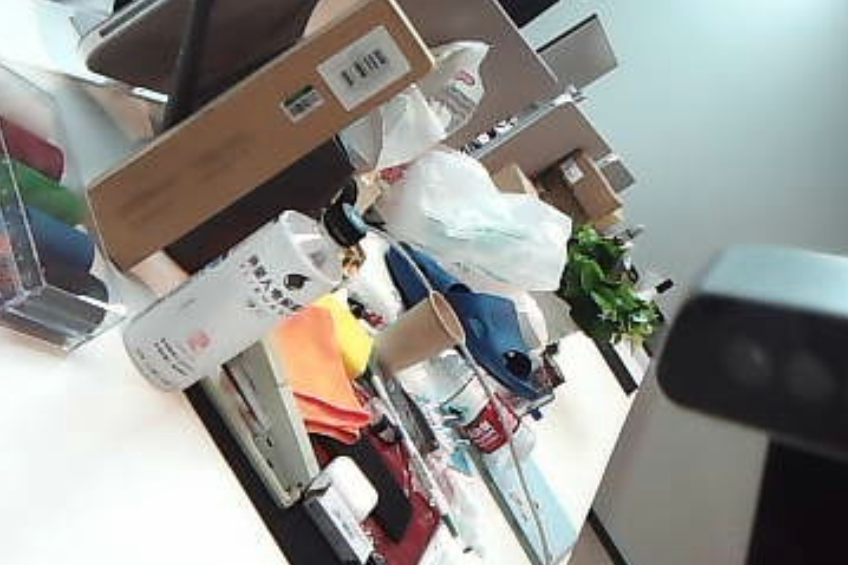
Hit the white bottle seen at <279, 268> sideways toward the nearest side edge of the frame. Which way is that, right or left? left
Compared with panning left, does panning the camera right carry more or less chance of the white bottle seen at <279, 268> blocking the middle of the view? less
